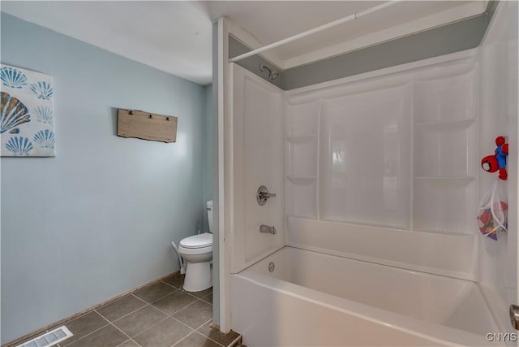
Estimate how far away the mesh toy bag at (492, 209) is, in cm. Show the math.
Edge pixels: (495, 179), (495, 240)
Actual size ≈ 30.1 cm
Size in the image = 240 - 179 = 61 px
Focal length ≈ 230 px
Distance = focal length * actual size / size in the image = 230 * 30.1 / 61 = 113.5 cm
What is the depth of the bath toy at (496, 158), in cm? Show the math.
Edge pixels: (502, 135), (500, 180)
Actual size ≈ 20.4 cm
Size in the image = sqrt((502 - 500)^2 + (180 - 135)^2) = 45 px
Distance = focal length * actual size / size in the image = 230 * 20.4 / 45 = 104.3 cm
